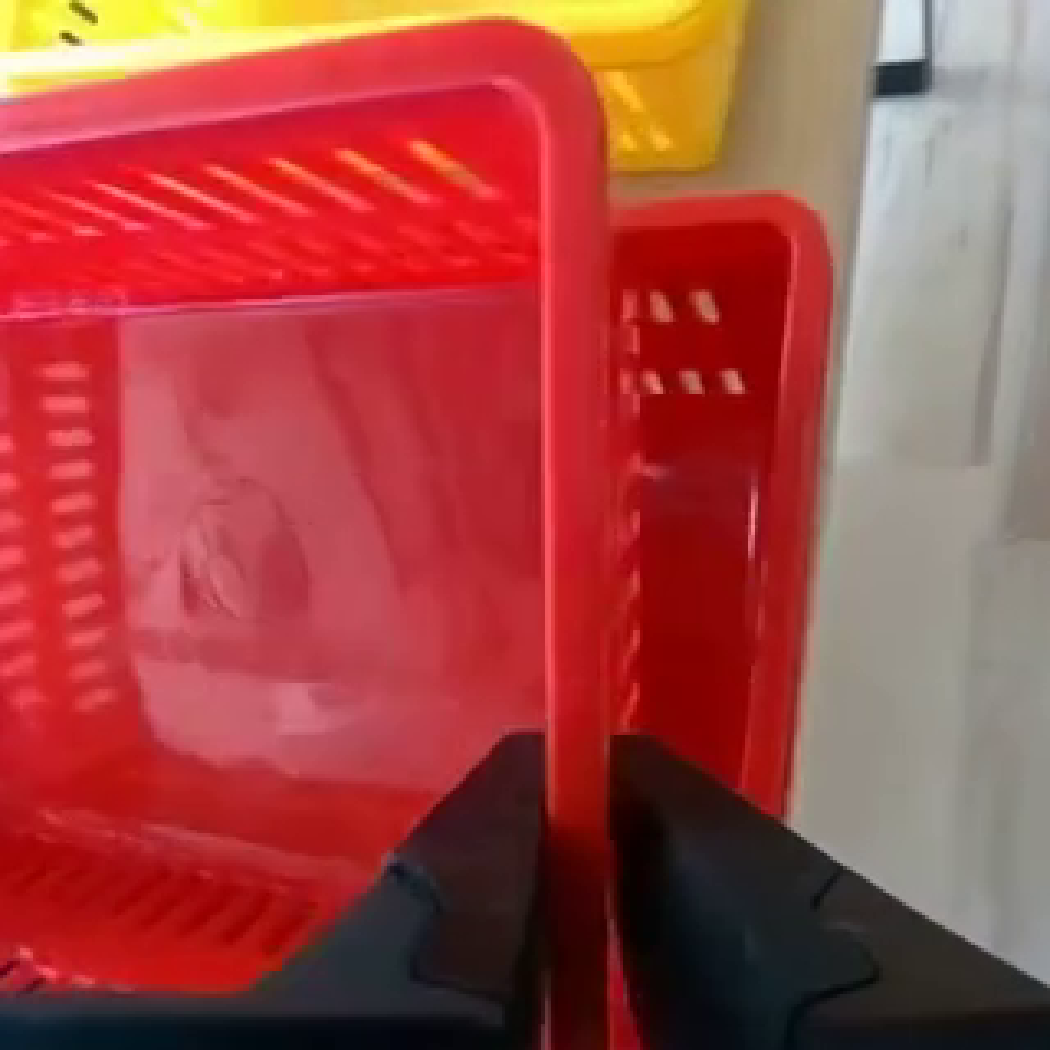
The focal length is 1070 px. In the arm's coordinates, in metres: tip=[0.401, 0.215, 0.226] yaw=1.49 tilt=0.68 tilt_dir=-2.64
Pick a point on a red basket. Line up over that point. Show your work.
Red basket: at (70, 529)
Spot straight below the gripper: (857, 805)
Offset right in the picture ≈ -0.122 m
Offset up in the picture ≈ 0.052 m
Picture right, in the arm's axes = (cos(yaw), sin(yaw)) = (cos(1.49), sin(1.49)) = (0.081, 0.997)
Picture up, in the arm's axes = (-sin(yaw), cos(yaw)) = (-0.997, 0.081)
Move = offset right * picture right + offset up * picture up = -0.122 * (0.081, 0.997) + 0.052 * (-0.997, 0.081) = (-0.062, -0.117) m
New position = tip + move = (0.401, 0.215) + (-0.062, -0.117) = (0.339, 0.098) m
Distance to move = sqrt((-0.062)^2 + (-0.117)^2) = 0.132 m
Lined up to begin with (within 0.02 m)? 0.132 >= 0.02, so no
